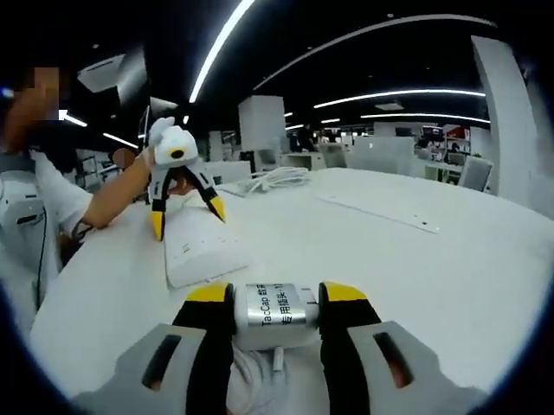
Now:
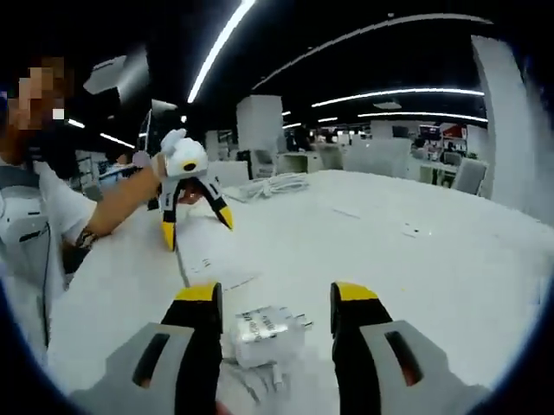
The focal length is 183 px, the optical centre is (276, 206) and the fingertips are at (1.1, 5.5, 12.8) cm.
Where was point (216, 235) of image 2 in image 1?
[206, 225]
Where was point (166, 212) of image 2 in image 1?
[155, 201]
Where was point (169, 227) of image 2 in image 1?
[158, 217]
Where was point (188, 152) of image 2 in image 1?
[175, 139]
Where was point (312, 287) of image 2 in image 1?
[306, 278]
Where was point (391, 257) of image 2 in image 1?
[393, 250]
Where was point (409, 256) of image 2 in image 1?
[413, 249]
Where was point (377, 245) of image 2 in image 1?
[378, 238]
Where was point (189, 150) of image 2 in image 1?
[176, 137]
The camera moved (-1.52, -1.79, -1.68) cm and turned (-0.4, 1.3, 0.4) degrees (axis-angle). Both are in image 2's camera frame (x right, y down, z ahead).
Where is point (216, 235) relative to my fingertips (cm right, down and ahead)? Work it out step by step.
Match in image 1: (206, 225)
Lens distortion: too large to triangulate
Estimated depth ≈ 28.5 cm
Right of the camera ≈ -9.7 cm
Down from the camera ≈ 4.7 cm
Offset = (right, down, depth) − fingertips = (-9.7, 4.7, 28.5) − (1.1, 5.5, 12.8) = (-10.8, -0.8, 15.7) cm
Between the fingers? no
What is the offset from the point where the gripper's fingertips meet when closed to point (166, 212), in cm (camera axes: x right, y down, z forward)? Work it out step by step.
Match in image 1: (155, 201)
Lens distortion: too large to triangulate
Estimated depth ≈ 27.4 cm
Right of the camera ≈ -18.9 cm
Down from the camera ≈ 0.9 cm
Offset = (right, down, depth) − fingertips = (-18.9, 0.9, 27.4) − (1.1, 5.5, 12.8) = (-20.0, -4.6, 14.6) cm
Between the fingers? no
